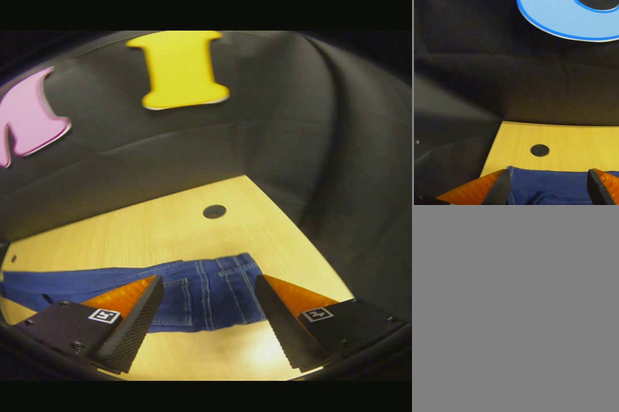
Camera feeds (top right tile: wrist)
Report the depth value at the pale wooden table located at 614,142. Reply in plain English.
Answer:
Approximately 17.3 inches.
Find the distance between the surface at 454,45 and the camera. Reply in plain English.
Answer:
I'd say 14.4 inches.
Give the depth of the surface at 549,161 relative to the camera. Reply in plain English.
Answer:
Depth: 16.3 inches.
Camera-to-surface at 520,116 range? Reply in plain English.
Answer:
Somewhere near 20.3 inches.
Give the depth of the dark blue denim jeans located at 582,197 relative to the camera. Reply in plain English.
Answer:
Its depth is about 11.7 inches.
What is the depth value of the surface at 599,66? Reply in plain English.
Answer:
Looks like 13.6 inches.
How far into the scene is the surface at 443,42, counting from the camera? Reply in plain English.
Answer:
Roughly 14.3 inches from the viewpoint.
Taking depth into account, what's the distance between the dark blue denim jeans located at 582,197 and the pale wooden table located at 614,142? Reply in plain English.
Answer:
I get 9.3 inches.
